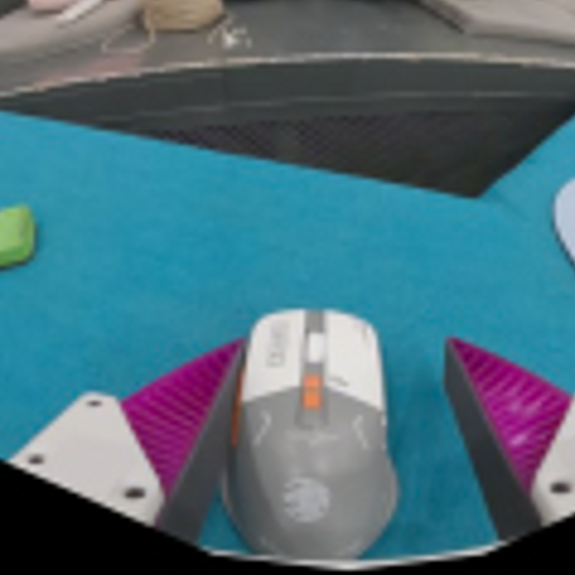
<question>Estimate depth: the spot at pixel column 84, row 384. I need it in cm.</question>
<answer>That's 20.2 centimeters.</answer>
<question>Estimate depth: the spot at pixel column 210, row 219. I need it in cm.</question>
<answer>That's 28.8 centimeters.</answer>
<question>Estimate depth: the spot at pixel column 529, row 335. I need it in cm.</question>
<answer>That's 21.4 centimeters.</answer>
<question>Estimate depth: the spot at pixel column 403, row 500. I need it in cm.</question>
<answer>That's 16.4 centimeters.</answer>
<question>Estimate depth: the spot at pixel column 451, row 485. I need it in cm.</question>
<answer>That's 16.6 centimeters.</answer>
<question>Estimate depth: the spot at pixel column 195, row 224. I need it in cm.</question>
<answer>That's 28.4 centimeters.</answer>
